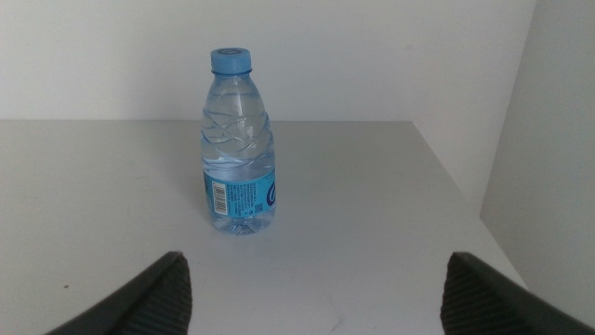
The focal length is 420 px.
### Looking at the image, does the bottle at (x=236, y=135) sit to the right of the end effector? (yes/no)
no

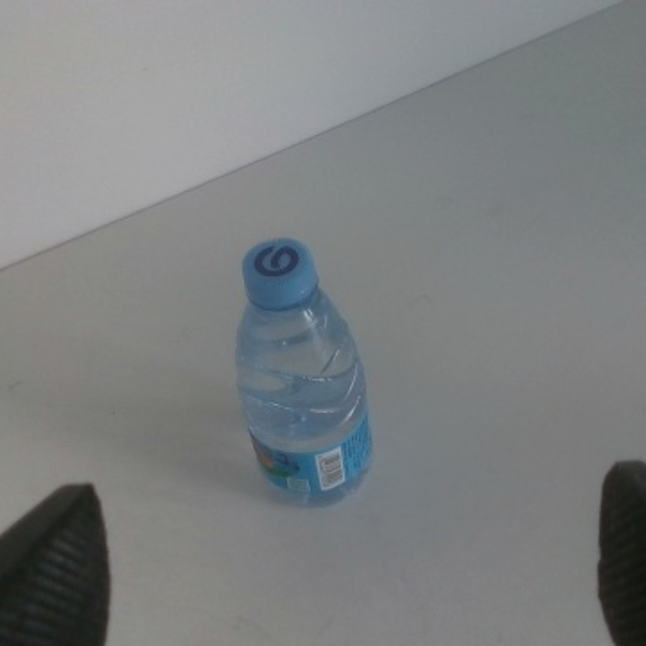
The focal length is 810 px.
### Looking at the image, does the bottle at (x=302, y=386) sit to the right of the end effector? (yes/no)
no

